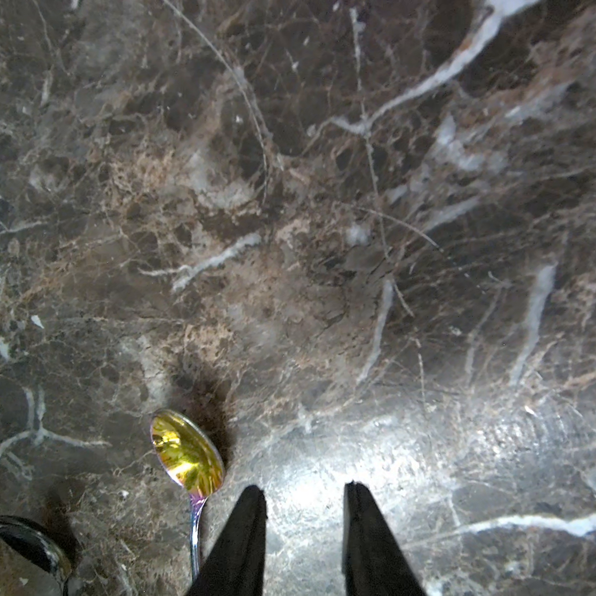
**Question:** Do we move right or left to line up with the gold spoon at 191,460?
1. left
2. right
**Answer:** 1

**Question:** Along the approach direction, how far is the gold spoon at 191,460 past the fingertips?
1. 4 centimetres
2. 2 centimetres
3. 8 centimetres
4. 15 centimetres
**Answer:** 1

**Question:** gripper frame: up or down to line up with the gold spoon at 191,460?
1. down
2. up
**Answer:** 1

